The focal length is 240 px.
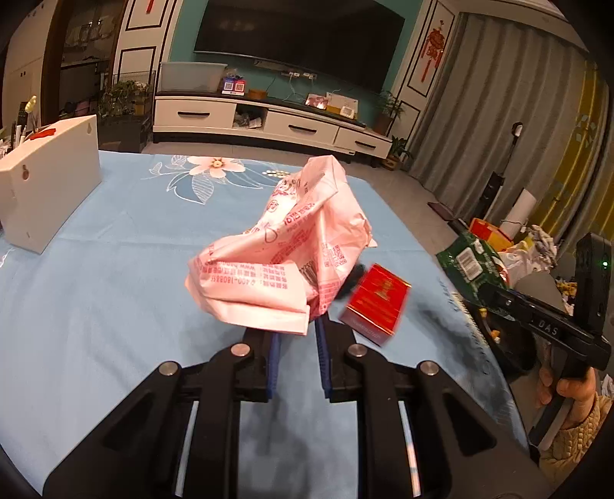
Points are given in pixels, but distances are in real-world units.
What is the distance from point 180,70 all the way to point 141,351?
180.5 cm

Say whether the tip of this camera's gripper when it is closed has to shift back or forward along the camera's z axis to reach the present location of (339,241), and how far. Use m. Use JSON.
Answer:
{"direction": "back", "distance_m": 0.023}

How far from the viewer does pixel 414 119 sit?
2116 mm

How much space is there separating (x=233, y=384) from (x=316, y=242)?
0.063 meters

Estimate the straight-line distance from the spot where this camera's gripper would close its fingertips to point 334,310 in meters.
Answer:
0.117

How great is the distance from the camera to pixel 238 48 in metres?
1.282

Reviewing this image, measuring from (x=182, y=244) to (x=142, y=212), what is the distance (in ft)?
0.293

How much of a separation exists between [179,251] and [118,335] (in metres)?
0.117

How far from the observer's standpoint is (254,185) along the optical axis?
38.2 cm

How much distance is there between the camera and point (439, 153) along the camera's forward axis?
6.763 feet

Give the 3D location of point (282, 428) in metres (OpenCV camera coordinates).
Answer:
(-0.011, 0.135, 0.137)

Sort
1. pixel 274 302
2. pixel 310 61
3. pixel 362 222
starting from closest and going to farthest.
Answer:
1. pixel 274 302
2. pixel 362 222
3. pixel 310 61

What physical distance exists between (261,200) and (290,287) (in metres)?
0.281

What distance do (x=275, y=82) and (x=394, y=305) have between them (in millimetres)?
1989

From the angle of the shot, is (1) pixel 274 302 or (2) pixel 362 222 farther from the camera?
(2) pixel 362 222

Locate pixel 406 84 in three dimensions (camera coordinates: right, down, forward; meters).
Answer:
(1.119, -1.663, 1.809)

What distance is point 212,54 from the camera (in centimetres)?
128.4

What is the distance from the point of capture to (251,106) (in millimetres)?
1511

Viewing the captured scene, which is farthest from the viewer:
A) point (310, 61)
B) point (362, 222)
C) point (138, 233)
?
point (310, 61)

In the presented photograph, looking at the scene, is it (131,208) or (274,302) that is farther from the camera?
(131,208)

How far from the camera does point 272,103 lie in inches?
58.94

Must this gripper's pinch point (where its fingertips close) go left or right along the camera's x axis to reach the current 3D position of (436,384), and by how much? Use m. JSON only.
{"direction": "right", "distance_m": 0.041}

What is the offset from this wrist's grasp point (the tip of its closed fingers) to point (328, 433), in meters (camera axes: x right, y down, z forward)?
(0.025, 0.110, 0.009)

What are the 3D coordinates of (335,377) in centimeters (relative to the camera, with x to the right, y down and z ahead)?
(1.2, 4.1, 6.5)

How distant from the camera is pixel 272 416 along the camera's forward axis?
5.62 inches

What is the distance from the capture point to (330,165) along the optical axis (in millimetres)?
123
